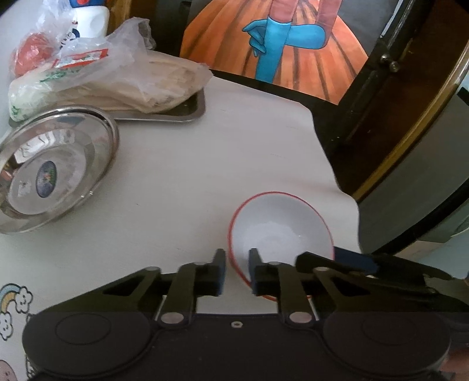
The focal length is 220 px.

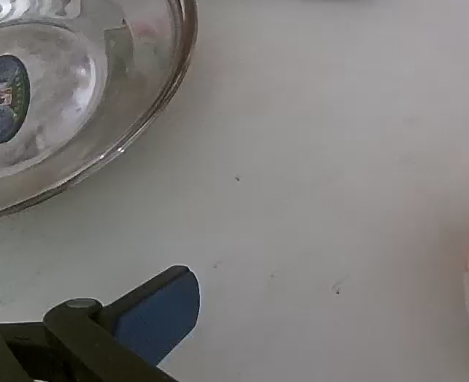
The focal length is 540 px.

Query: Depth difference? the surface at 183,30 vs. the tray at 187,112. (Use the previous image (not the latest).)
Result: approx. 20.8 centimeters
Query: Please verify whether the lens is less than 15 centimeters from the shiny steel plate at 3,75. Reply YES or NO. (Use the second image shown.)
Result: NO
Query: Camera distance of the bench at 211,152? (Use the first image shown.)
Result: approx. 24.9 centimeters
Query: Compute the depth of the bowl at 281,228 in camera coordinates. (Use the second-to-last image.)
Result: approx. 18.4 centimeters
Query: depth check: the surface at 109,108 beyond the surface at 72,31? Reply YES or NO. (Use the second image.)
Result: NO
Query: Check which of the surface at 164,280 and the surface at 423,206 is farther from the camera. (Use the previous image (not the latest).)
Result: the surface at 423,206
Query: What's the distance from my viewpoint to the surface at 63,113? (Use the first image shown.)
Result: approx. 17.7 centimeters
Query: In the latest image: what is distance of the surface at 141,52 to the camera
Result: approx. 20.6 centimeters
